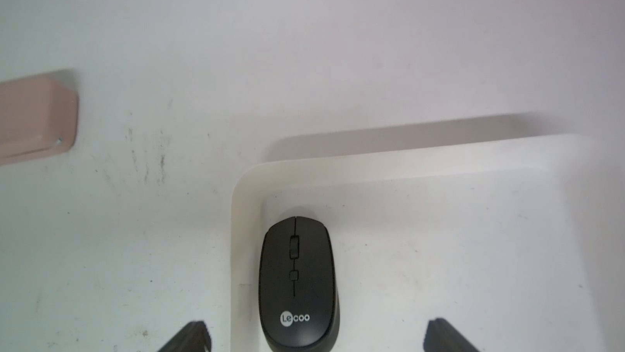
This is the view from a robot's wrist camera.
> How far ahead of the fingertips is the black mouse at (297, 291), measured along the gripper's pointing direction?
About 7.1 centimeters along the axis.
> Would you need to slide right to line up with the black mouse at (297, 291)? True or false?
false
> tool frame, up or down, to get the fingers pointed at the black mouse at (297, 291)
Shift down.
